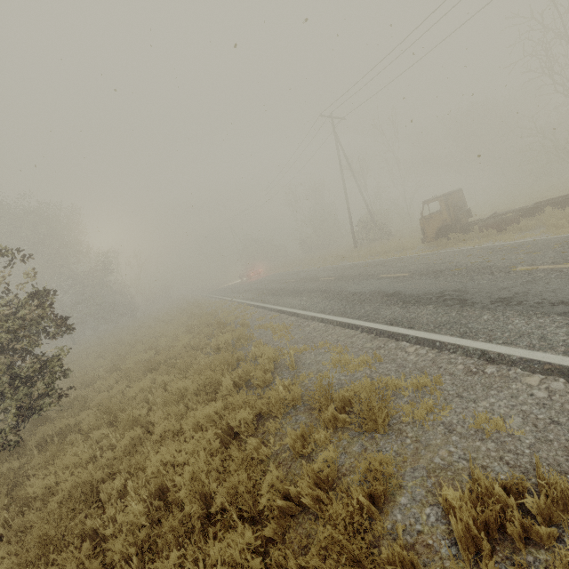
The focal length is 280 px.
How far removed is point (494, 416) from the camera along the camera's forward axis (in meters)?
3.42

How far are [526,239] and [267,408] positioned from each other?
11550mm

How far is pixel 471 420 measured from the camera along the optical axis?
347 cm

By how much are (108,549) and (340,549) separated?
10.2ft

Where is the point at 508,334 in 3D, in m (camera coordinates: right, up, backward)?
(3.65, -0.82, -4.64)

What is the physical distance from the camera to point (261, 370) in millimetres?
6664

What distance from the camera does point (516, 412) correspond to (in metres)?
3.37

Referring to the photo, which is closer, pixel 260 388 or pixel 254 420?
pixel 254 420

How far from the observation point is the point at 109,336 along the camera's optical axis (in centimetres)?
2461

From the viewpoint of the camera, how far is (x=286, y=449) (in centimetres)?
416

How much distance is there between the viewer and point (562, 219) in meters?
10.7

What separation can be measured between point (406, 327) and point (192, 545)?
17.2ft

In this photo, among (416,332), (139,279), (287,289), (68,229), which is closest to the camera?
(416,332)

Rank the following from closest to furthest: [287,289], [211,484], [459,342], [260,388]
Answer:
1. [211,484]
2. [459,342]
3. [260,388]
4. [287,289]

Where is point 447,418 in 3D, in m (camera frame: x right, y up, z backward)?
(2.09, -1.71, -3.64)

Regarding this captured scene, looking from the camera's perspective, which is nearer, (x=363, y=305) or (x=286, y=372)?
(x=286, y=372)

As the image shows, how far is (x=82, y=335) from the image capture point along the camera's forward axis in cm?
3466
